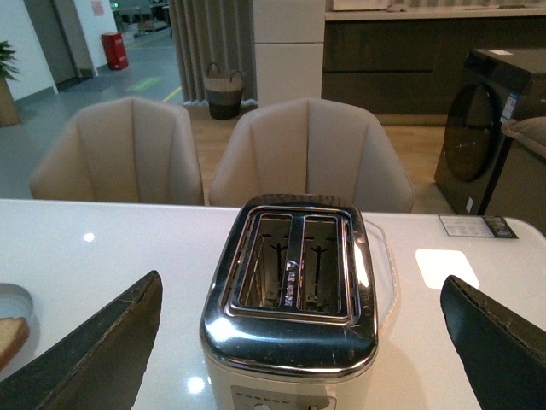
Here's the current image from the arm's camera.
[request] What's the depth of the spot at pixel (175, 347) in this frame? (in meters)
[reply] About 0.478 meters
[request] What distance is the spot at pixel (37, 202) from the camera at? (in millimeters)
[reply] About 836 millimeters
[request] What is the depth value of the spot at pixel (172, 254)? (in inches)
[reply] About 25.7 inches
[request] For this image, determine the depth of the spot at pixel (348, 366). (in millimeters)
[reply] About 252 millimeters
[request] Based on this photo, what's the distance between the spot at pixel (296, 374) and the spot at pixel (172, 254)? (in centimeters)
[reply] About 45.4 centimeters
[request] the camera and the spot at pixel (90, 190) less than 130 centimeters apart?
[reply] Yep
